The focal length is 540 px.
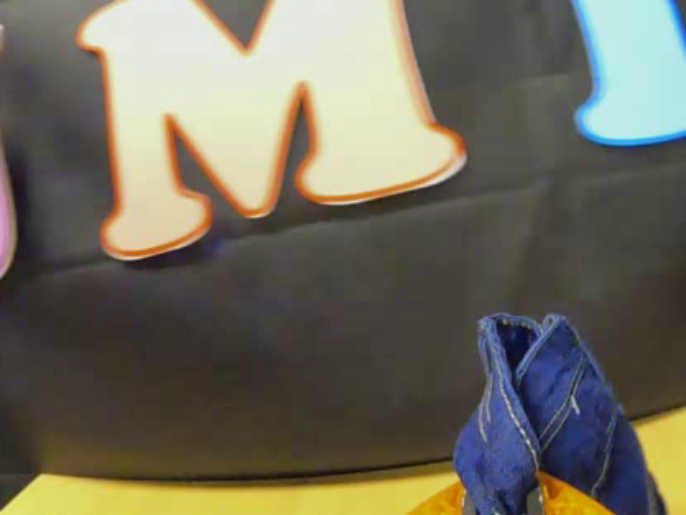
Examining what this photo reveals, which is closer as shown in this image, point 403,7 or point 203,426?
point 403,7

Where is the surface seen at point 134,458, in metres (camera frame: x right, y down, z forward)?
(-0.328, 0.319, 0.676)

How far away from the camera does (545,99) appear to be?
478mm

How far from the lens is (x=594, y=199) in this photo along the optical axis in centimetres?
50.0

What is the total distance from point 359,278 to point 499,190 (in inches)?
7.10

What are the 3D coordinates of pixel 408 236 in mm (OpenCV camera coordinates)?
(67, -25, 538)

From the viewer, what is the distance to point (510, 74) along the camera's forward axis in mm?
477

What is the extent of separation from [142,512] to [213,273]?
1.182 ft

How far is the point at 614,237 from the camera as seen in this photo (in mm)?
508

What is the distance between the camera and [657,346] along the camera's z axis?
1.757 feet

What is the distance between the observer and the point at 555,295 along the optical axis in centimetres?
53.4

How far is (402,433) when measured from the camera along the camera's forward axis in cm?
60.3

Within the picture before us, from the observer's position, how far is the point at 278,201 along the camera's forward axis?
54.5 centimetres

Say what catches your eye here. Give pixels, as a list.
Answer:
- waist [543,408]

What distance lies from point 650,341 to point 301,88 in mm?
509

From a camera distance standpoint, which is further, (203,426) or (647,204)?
(203,426)

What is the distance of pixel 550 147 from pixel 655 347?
0.30 metres
